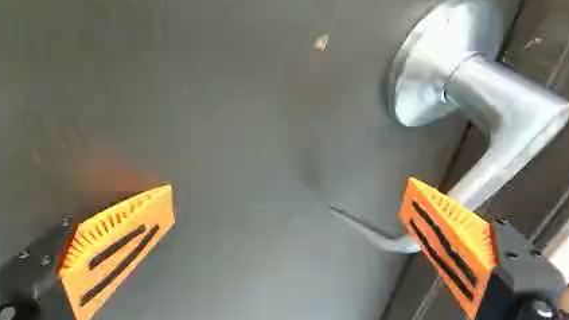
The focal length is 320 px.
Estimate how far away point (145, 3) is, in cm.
11.4
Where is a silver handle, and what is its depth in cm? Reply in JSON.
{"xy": [444, 71], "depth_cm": 18.7}
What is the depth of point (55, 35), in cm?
10.7
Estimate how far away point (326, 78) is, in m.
0.17
